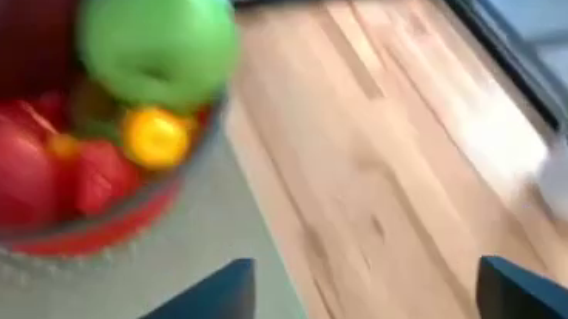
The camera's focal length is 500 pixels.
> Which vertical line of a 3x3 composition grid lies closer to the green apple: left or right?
left
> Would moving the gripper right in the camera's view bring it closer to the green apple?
no
